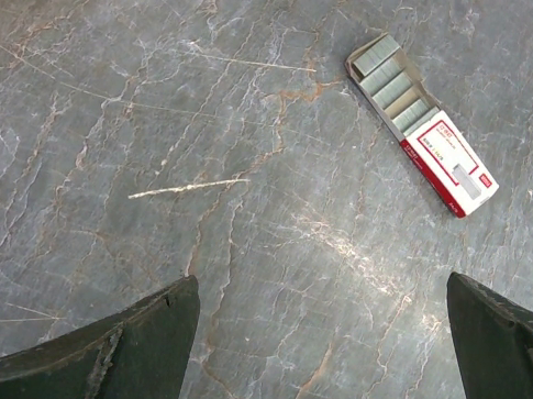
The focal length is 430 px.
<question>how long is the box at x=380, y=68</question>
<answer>13.5 centimetres.</answer>
